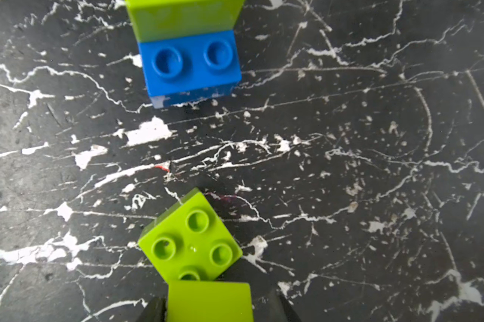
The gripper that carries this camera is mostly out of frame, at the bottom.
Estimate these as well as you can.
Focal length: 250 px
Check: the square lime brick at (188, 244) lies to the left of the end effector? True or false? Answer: True.
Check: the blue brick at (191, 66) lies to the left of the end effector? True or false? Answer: True.
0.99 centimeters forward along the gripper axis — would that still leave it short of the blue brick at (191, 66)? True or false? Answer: True.
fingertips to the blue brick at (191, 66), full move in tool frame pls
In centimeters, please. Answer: Left 1.0 centimeters / up 7.8 centimeters / forward 2.4 centimeters.
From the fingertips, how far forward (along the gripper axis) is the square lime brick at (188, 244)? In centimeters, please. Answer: 1.4 centimeters.
